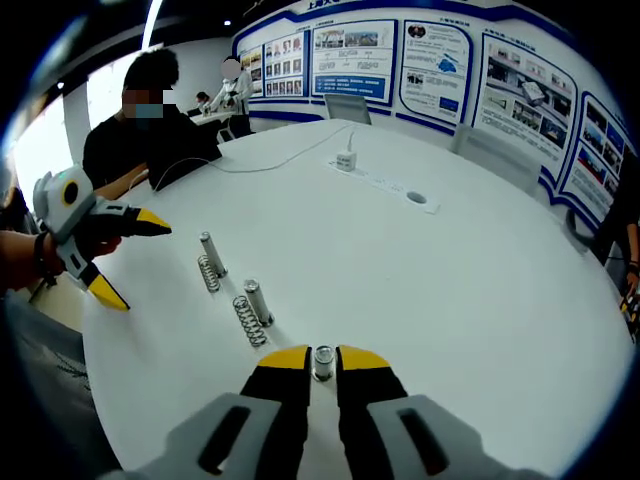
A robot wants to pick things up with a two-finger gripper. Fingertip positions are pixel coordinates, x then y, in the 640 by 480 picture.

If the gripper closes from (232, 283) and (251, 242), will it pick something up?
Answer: No

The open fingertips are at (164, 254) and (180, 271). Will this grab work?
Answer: No

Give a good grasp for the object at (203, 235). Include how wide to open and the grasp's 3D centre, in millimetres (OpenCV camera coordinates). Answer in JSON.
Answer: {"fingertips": [[197, 276], [218, 239]], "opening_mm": 57, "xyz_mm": [-126, 11, 205]}

